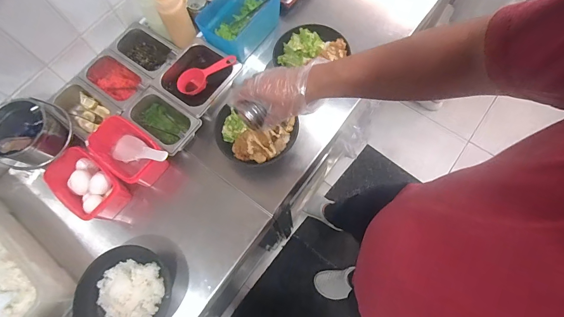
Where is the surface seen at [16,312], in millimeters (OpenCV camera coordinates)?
(-481, 280, 557)

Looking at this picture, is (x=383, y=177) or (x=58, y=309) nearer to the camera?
(x=58, y=309)

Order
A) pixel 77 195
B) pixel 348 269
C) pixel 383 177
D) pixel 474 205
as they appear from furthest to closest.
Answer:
1. pixel 383 177
2. pixel 348 269
3. pixel 77 195
4. pixel 474 205

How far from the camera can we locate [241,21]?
83.6cm

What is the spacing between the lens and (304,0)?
90.3cm

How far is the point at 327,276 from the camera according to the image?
1.298 metres

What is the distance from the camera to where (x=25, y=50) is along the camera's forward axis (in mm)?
641

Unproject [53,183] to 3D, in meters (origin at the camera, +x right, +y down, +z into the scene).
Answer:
(-0.484, 0.052, 0.651)

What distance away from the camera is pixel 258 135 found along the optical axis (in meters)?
0.680

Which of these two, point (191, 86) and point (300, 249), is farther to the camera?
point (300, 249)

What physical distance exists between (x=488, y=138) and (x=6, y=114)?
1.782 meters

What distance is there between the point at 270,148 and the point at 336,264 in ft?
2.876

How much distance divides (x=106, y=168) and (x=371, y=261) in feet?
1.871

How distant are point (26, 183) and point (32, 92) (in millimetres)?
224

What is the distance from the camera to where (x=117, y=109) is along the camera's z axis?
0.736 metres

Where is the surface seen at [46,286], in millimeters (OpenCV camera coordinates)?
(-429, 233, 560)

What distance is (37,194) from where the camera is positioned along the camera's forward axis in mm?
764

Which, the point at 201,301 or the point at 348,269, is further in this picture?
the point at 348,269

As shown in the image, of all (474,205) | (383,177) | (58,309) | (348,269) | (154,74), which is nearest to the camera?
(474,205)

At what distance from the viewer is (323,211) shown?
1.356 metres

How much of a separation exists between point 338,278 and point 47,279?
3.289ft

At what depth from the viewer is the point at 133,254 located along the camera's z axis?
2.051 feet

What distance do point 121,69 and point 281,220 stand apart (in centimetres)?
89.8
